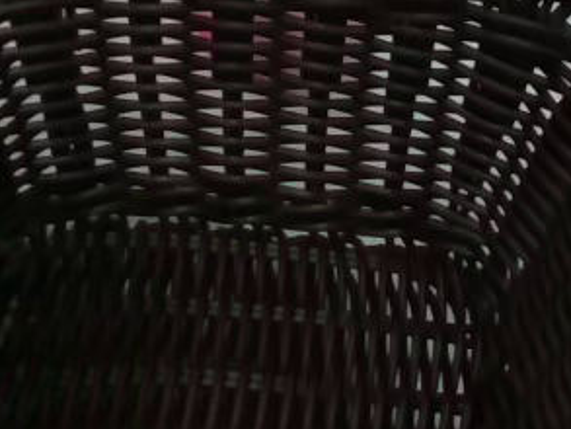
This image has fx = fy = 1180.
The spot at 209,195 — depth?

38.8 cm.

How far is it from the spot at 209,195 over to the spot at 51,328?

6.7 cm.

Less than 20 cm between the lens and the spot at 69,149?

Nope.

